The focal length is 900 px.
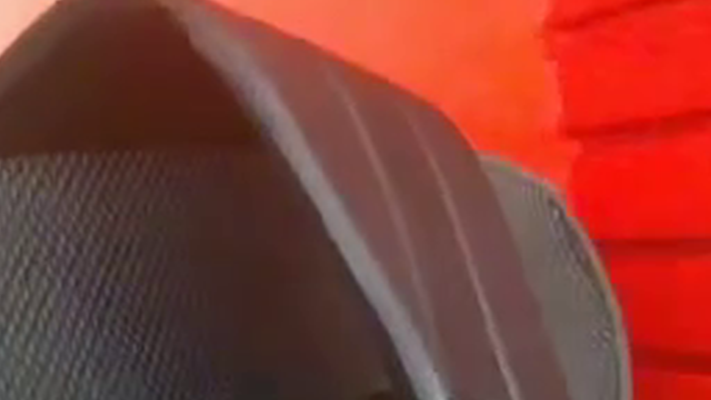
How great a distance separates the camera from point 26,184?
0.130 m

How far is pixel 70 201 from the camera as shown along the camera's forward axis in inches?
5.16

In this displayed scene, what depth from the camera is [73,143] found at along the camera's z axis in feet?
0.463

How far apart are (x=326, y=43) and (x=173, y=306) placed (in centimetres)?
12.2

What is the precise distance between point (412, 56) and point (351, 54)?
20 millimetres

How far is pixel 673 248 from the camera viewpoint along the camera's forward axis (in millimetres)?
253

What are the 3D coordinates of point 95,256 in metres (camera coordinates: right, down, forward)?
(-0.037, 0.008, 0.129)

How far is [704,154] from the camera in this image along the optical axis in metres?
0.243

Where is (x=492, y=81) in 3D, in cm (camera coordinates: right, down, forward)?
(3.9, -3.3, 26.8)

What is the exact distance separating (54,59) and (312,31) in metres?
0.109

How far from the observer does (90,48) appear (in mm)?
133

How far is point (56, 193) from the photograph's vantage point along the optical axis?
0.131m

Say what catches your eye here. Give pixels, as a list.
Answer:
- strap (351, 184)

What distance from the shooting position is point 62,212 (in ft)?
0.425
